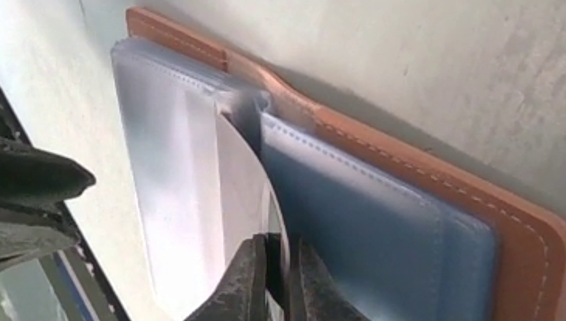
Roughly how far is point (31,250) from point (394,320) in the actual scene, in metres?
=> Best guess: 0.118 metres.
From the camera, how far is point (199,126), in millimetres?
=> About 170 millimetres.
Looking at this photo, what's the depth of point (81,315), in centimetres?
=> Looks like 44.4 centimetres.
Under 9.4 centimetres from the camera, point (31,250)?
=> Nope.
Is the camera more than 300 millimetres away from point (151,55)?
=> Nope.
